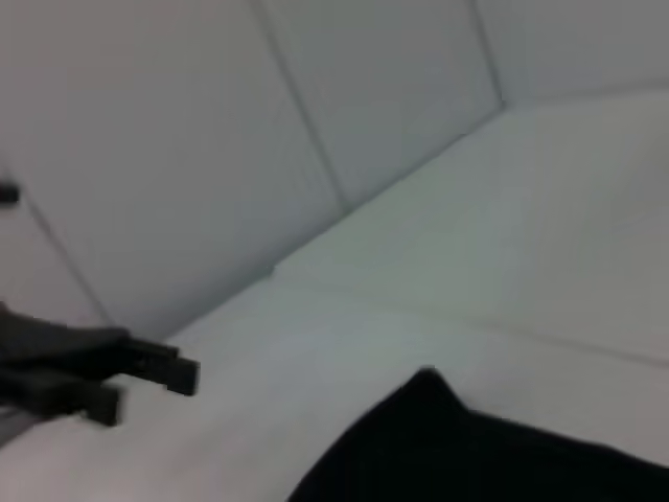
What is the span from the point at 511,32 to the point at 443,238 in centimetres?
48.1

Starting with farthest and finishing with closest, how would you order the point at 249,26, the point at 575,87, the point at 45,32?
the point at 575,87
the point at 249,26
the point at 45,32

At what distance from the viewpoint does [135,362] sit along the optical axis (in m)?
0.408

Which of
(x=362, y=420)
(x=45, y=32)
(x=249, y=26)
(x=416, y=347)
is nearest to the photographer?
(x=362, y=420)

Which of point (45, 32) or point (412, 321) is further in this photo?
point (45, 32)

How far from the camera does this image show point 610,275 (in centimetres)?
57.0

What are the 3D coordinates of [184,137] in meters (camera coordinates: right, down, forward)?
(-0.211, -0.156, 0.859)

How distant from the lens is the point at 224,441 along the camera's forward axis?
573mm

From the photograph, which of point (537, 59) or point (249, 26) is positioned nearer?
point (249, 26)

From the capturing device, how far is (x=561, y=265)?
61.9 centimetres

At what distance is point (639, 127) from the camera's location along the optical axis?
2.798 feet

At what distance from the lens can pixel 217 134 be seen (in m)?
0.882

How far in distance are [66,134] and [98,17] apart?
147 millimetres

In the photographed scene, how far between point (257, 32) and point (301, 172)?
20.5 centimetres

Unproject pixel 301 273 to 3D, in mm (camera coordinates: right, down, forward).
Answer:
(-53, 28, 861)

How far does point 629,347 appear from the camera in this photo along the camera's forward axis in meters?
0.477

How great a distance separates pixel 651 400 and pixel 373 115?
690 mm

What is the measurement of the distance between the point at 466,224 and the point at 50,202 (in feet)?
1.691

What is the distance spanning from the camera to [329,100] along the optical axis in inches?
38.09

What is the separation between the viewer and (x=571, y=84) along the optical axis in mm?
1047

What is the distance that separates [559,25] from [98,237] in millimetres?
757

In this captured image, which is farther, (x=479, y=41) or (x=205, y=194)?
(x=479, y=41)

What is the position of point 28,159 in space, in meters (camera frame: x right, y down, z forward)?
(-0.374, -0.112, 0.767)
